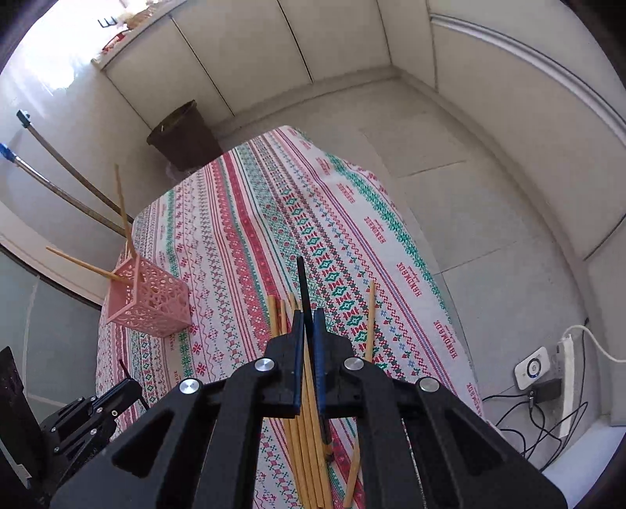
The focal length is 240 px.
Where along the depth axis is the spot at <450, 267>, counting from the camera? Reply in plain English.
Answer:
Roughly 45.4 cm from the viewpoint.
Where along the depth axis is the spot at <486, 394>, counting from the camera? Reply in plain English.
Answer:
Roughly 31.2 cm from the viewpoint.
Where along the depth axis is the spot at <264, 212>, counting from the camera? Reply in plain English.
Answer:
Roughly 31.4 cm from the viewpoint.
